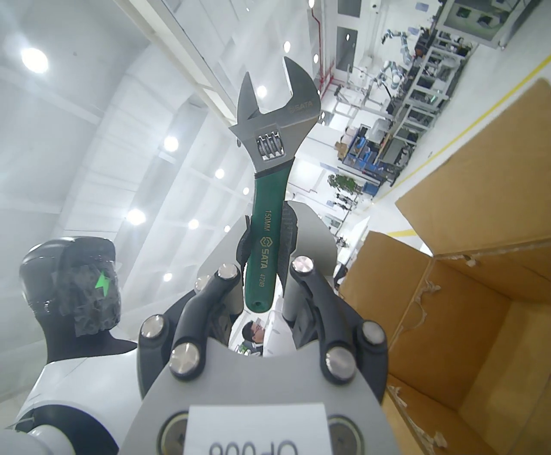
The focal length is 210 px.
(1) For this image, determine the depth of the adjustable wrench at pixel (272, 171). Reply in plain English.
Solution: The camera is 0.12 m from the adjustable wrench at pixel (272, 171).
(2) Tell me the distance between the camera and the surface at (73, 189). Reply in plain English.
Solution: I'd say 2.44 m.
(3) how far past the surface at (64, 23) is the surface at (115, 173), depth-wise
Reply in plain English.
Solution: I'd say 1.10 m.
